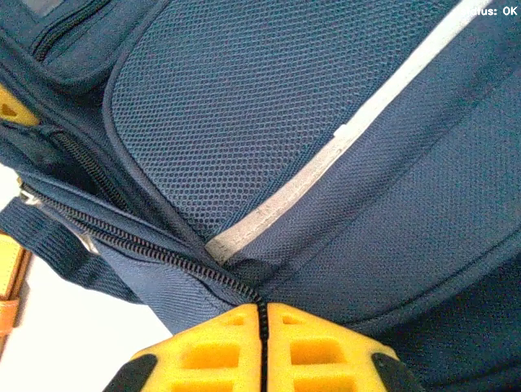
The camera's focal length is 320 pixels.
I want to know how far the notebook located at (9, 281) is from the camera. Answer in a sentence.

The notebook located at (9, 281) has a depth from the camera of 0.211 metres.

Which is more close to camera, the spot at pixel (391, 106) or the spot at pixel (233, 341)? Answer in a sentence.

Of the spot at pixel (391, 106) and the spot at pixel (233, 341), the shallower in depth is the spot at pixel (233, 341).

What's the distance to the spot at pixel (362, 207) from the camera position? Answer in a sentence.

From the lens, the spot at pixel (362, 207) is about 0.111 metres away.

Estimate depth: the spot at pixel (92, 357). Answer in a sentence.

Seen from the camera, the spot at pixel (92, 357) lies at a depth of 0.188 metres.

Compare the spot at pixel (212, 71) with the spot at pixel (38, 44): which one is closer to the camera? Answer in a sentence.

Weighing the spot at pixel (212, 71) against the spot at pixel (38, 44) for camera distance, the nearer is the spot at pixel (212, 71).

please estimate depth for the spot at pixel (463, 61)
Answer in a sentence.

Looking through the camera, the spot at pixel (463, 61) is about 0.105 metres away.

